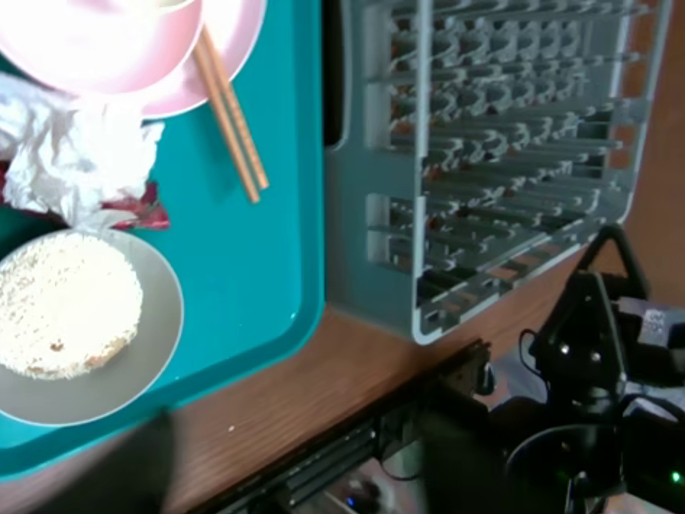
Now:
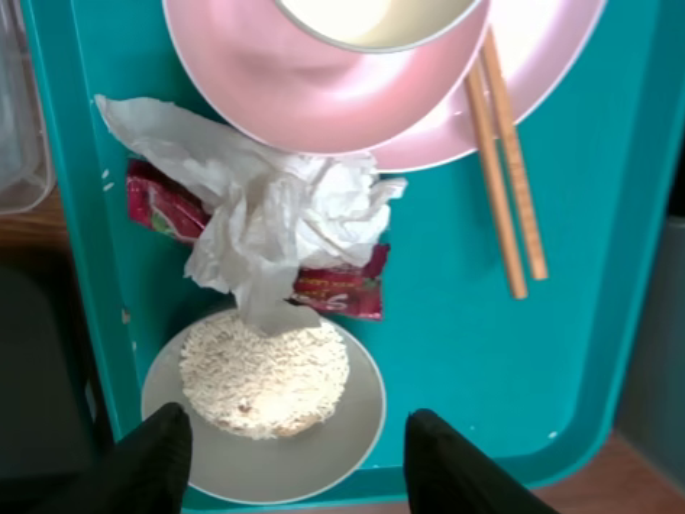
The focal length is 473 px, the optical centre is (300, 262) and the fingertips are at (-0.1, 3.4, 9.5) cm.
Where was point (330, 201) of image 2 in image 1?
[115, 136]
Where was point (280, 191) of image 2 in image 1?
[84, 118]
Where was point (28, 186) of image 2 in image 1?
out of view
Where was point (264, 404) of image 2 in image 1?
[73, 339]
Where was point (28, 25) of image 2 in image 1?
out of view
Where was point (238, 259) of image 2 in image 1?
[53, 181]
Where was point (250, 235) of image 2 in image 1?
[61, 158]
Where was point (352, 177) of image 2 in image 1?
[126, 119]
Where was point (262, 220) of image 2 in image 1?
[70, 145]
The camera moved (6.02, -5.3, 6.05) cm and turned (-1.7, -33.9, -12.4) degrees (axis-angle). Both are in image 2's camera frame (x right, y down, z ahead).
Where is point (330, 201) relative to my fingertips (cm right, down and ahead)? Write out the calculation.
In image 1: (115, 136)
Lens distortion: small
With the camera's turn undone = (115, 136) rotated by (1.7, 33.9, 12.4) degrees = (435, 119)
Shift in x = 435 − 330 = 105 px
Pixels from centre = 435 − 300 = 135 px
Depth = (focal length × move right − pixels from centre × move ahead) ÷ shift = (473 × 6.02 − 135 × 6.05) ÷ 105 = (2847.46 − 816.75) ÷ 105 = 2030.71 ÷ 105 = 19.3 cm
Right of the camera = (x − centre x) × depth ÷ focal length = (330 − 300) × 19.3 ÷ 473 = 1.2 cm
Down from the camera = (y − centre y) × depth ÷ focal length = (201 − 262) × 19.3 ÷ 473 = -2.5 cm
Offset = (right, down, depth) − fingertips = (1.2, -2.5, 19.3) − (-0.1, 3.4, 9.5) = (1.3, -5.9, 9.8) cm
Between the fingers? no
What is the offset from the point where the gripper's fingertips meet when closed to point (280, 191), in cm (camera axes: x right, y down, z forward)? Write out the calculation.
In image 1: (84, 118)
Lens distortion: small
With the camera's turn undone = (84, 118) rotated by (1.7, 33.9, 12.4) degrees = (411, 101)
Shift in x = 411 − 280 = 131 px
Pixels from centre = 411 − 300 = 111 px
Depth = (focal length × move right − pixels from centre × move ahead) ÷ shift = (473 × 6.02 − 111 × 6.05) ÷ 131 = (2847.46 − 671.55) ÷ 131 = 2175.91 ÷ 131 = 16.6 cm
Right of the camera = (x − centre x) × depth ÷ focal length = (280 − 300) × 16.6 ÷ 473 = -0.7 cm
Down from the camera = (y − centre y) × depth ÷ focal length = (191 − 262) × 16.6 ÷ 473 = -2.5 cm
Offset = (right, down, depth) − fingertips = (-0.7, -2.5, 16.6) − (-0.1, 3.4, 9.5) = (-0.6, -5.9, 7.1) cm
Between the fingers? no
